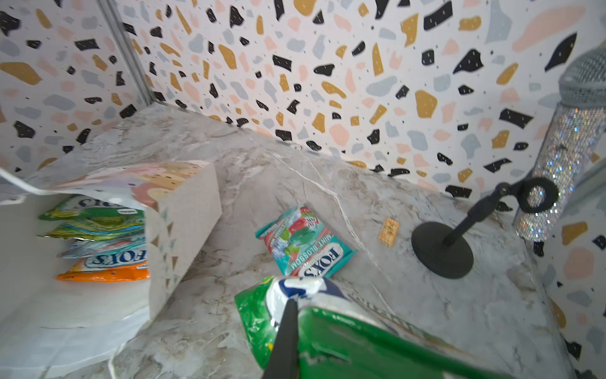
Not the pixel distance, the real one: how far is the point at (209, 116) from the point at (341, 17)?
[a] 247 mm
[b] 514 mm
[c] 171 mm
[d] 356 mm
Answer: [b]
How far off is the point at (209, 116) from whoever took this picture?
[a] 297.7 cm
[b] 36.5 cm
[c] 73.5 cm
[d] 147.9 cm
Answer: [c]
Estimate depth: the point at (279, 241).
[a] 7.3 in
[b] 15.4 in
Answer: [b]
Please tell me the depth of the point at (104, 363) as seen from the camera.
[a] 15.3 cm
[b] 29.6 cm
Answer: [b]
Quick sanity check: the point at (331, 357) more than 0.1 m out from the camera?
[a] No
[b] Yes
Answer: [a]
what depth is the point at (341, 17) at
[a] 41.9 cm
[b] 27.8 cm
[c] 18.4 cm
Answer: [a]
